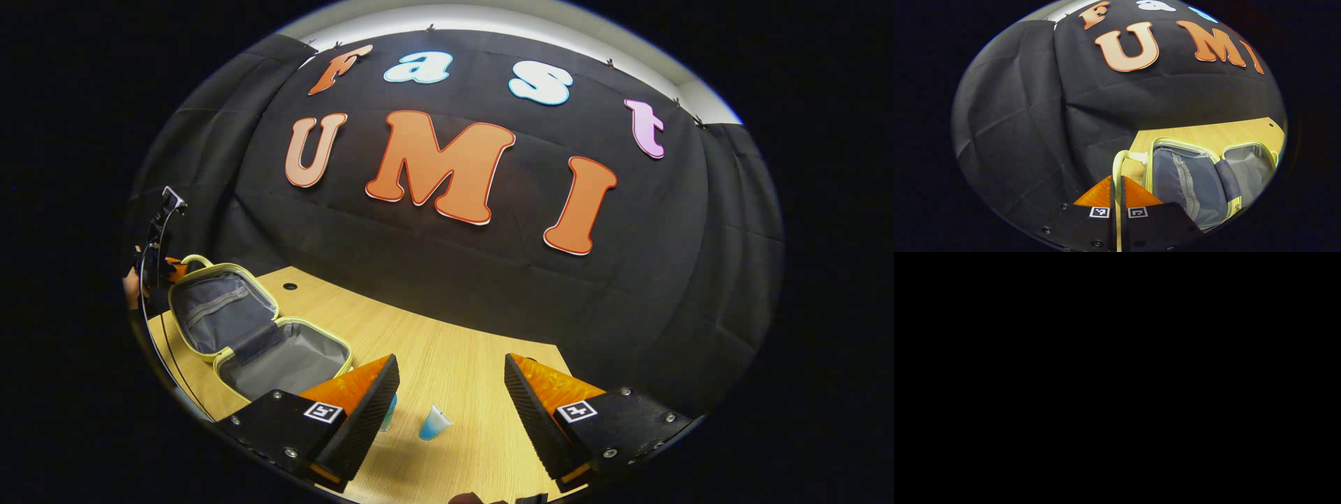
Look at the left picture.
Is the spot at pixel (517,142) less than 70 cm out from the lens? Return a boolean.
true
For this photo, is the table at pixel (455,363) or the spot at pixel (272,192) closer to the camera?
the table at pixel (455,363)
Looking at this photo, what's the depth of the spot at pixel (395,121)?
52.0 cm
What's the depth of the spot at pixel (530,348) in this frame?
69.0 cm
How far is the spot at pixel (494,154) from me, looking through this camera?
51.7 cm
